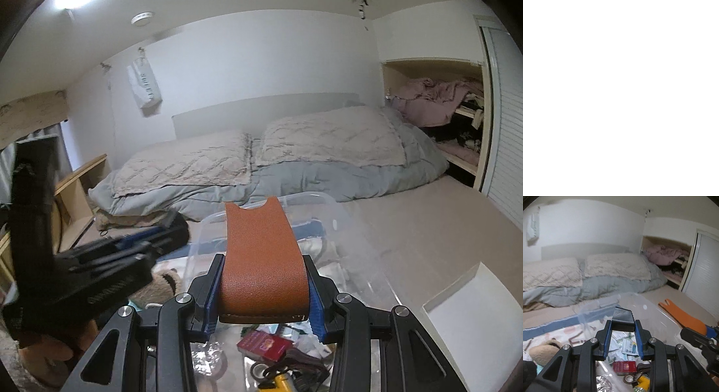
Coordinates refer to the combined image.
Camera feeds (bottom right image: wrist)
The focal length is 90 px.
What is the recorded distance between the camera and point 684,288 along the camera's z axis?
93.6 centimetres

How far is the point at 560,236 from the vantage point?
0.678 meters

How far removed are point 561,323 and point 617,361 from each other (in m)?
0.349

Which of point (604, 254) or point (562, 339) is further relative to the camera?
point (604, 254)

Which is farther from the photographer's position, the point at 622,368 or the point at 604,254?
the point at 604,254

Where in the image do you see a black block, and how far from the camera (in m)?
[623,321], 0.109 m

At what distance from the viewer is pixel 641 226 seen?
1.145 meters

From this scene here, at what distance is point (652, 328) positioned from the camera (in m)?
0.380

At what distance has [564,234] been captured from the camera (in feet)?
2.280

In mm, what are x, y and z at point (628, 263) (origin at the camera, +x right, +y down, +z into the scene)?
(71, -304, 895)

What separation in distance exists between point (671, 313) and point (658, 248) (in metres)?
1.362

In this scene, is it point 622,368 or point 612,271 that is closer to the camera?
point 622,368

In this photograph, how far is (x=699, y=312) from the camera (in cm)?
66.4

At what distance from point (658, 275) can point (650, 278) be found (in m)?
0.140

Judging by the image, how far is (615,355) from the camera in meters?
0.307

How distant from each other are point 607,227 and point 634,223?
1.479 feet

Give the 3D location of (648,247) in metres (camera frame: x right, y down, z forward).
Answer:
(0.451, -0.785, 1.375)

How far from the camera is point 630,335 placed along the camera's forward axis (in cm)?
42.9
